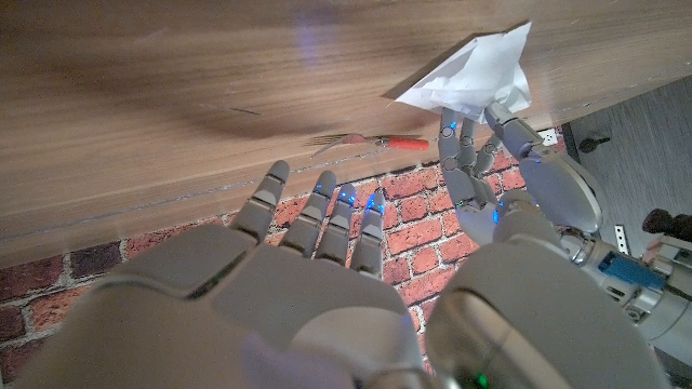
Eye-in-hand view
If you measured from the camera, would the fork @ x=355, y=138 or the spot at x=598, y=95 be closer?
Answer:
The nearer to the camera, of the fork @ x=355, y=138 and the spot at x=598, y=95, is the fork @ x=355, y=138.
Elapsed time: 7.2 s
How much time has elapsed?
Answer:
7.2 seconds have elapsed.
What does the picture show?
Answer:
Two grey robotic hands are near a wooden surface, one of them touching a crumpled white sheet, with a red-handled utensil nearby and a red brick pattern alongside.
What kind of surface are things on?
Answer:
They are on a brown surface with a wood grain.
